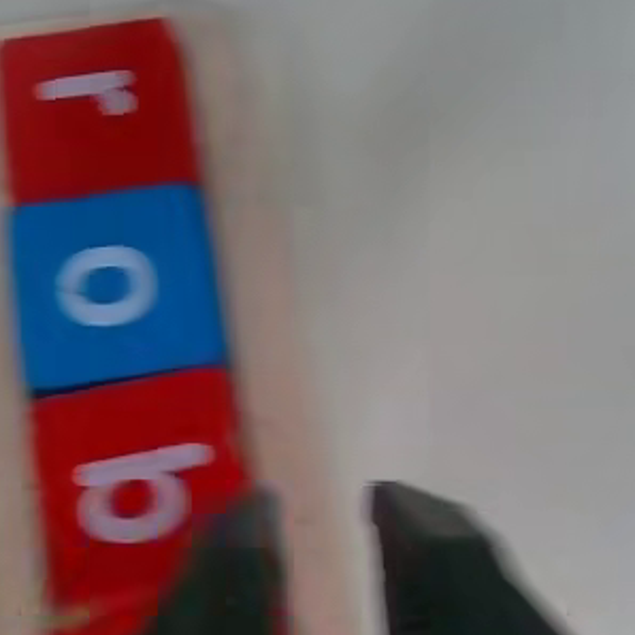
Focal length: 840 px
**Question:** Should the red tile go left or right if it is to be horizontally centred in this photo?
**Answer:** Right

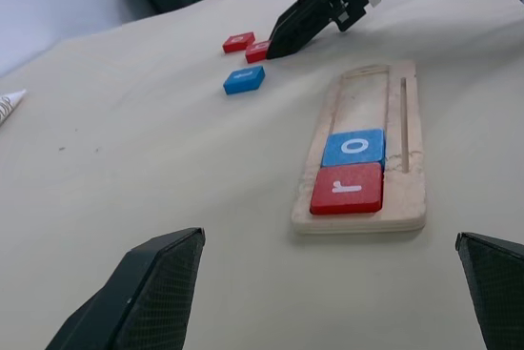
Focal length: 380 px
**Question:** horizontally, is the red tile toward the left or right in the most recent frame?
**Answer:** Right

